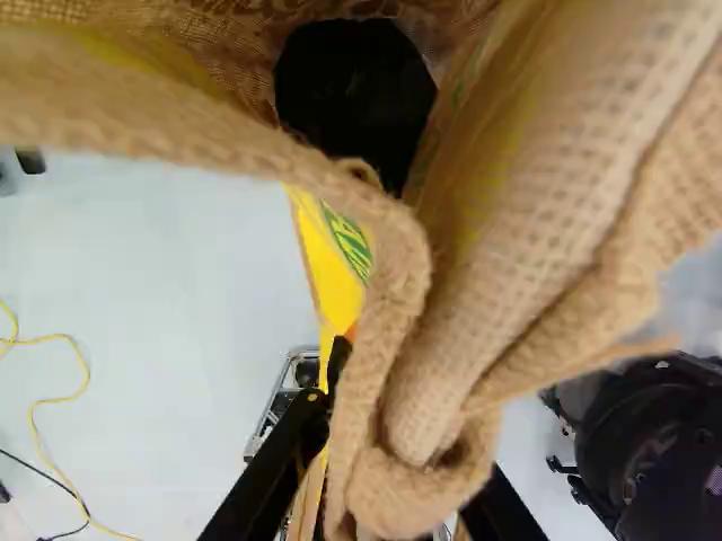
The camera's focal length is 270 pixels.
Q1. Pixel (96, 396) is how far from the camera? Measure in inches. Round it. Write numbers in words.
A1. forty-nine inches

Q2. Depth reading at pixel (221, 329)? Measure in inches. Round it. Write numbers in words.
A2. forty-six inches

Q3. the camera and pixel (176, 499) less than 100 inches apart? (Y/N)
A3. Y

